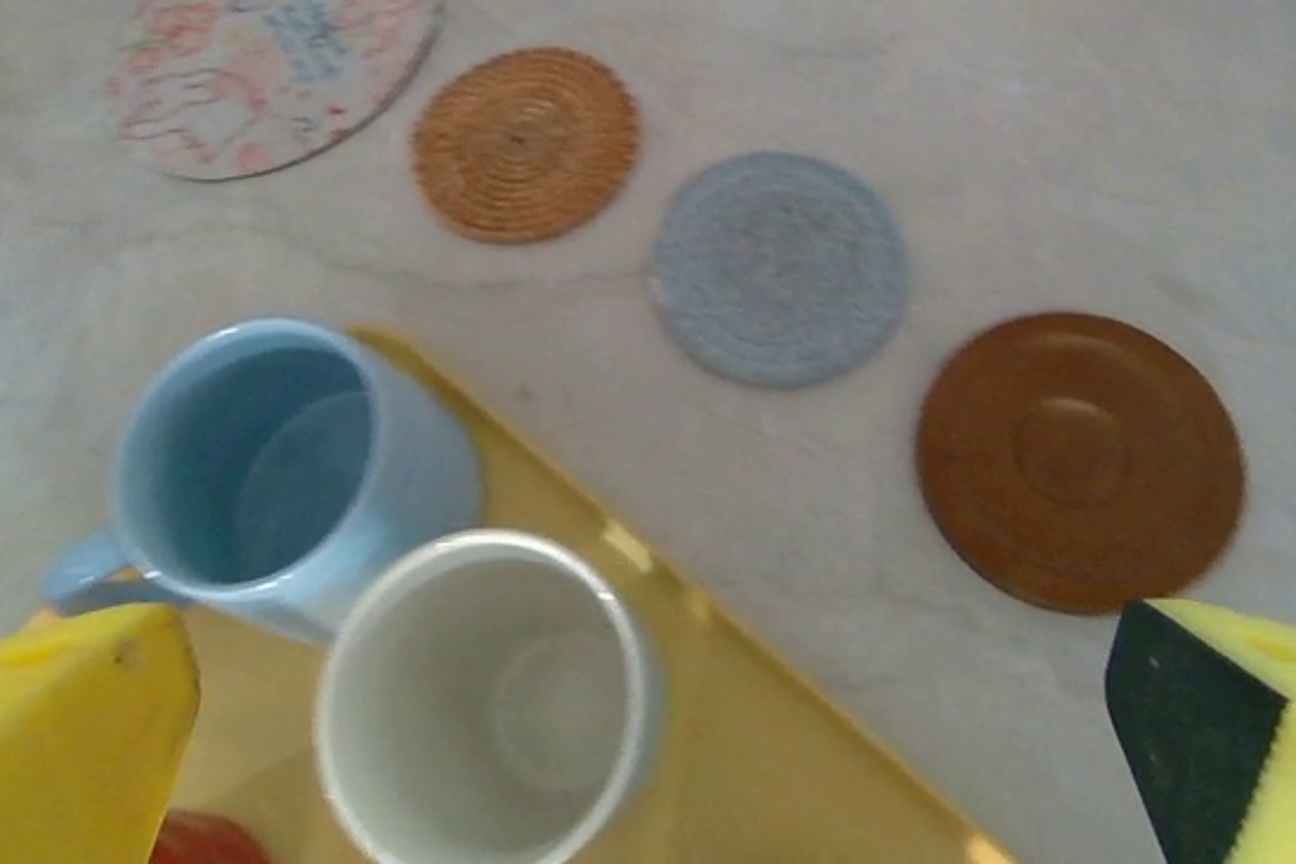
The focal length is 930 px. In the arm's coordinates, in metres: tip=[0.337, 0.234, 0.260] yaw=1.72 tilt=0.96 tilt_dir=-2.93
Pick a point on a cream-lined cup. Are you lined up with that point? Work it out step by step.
Cream-lined cup: at (489, 721)
Where the gripper would land if lowered straight down: (727, 753)
Gap right in the image ≈ -0.079 m
Gap up in the image ≈ 0.011 m
Image right, in the arm's axes = (cos(yaw), sin(yaw)) = (cos(1.72), sin(1.72)) = (-0.149, 0.989)
Image up, in the arm's axes = (-sin(yaw), cos(yaw)) = (-0.989, -0.149)
Move = gap right × image right + gap up × image up = -0.079 × (-0.149, 0.989) + 0.011 × (-0.989, -0.149) = (0.001, -0.080) m
Target = tip + move = (0.337, 0.234) + (0.001, -0.080) = (0.338, 0.154) m
Distance to move = √(0.001² + (-0.080)²) = 0.080 m
Lined up (within 0.02 m)? 0.080 ≥ 0.02, so no
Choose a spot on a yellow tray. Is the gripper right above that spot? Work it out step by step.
Yellow tray: at (773, 780)
Where the gripper would land if lowered straight down: (727, 753)
Gap right in the image ≈ 0.015 m
Gap up in the image ≈ -0.008 m
Image right, in the arm's axes = (cos(yaw), sin(yaw)) = (cos(1.72), sin(1.72)) = (-0.149, 0.989)
Image up, in the arm's axes = (-sin(yaw), cos(yaw)) = (-0.989, -0.149)
Move = gap right × image right + gap up × image up = 0.015 × (-0.149, 0.989) + (-0.008) × (-0.989, -0.149) = (0.006, 0.016) m
Target = tip + move = (0.337, 0.234) + (0.006, 0.016) = (0.343, 0.250) m
Distance to move = √(0.006² + 0.016²) = 0.017 m
Lined up (within 0.02 m)? 0.017 < 0.02, so yes
